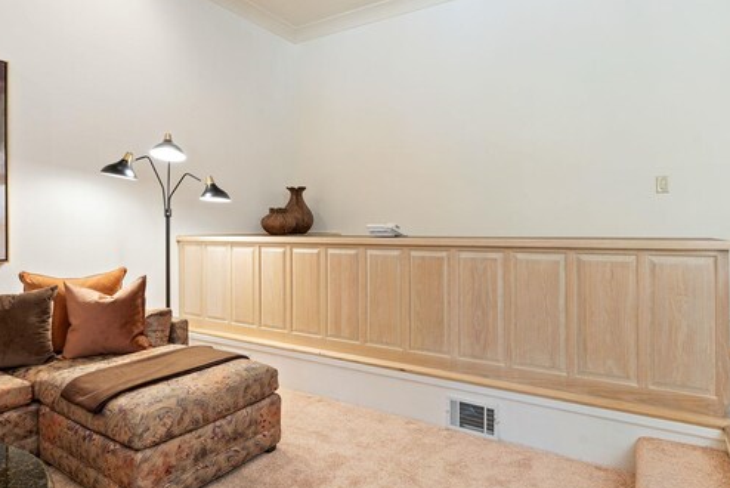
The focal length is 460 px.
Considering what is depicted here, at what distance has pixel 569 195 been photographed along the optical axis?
3.40 meters

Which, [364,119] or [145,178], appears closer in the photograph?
[145,178]

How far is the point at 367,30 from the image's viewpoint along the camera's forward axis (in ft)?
14.4

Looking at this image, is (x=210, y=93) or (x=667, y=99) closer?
(x=667, y=99)

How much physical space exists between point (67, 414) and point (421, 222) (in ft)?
9.38

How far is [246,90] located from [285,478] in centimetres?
350

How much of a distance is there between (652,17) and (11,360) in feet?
14.5

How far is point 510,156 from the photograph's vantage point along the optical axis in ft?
11.9

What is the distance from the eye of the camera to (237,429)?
220 cm

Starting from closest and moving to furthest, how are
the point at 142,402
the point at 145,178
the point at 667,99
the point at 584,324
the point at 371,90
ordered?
the point at 142,402
the point at 584,324
the point at 667,99
the point at 145,178
the point at 371,90

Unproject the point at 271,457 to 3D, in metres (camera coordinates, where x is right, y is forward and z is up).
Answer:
(-0.46, 2.34, -1.07)

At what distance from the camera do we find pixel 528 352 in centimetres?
245

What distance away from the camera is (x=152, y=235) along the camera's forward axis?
12.2ft

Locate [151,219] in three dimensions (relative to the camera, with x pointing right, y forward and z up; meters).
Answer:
(-1.68, 3.69, 0.20)

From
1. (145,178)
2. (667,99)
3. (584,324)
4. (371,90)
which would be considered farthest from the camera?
(371,90)

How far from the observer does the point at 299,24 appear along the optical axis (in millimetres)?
4683

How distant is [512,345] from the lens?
8.18 feet

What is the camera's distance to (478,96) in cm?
378

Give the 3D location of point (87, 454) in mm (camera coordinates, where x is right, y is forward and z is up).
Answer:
(-1161, 2008, -884)

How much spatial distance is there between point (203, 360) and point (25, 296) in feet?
3.33

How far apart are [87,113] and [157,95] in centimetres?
57

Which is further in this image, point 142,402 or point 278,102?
point 278,102

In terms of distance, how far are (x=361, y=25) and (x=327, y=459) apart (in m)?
3.84
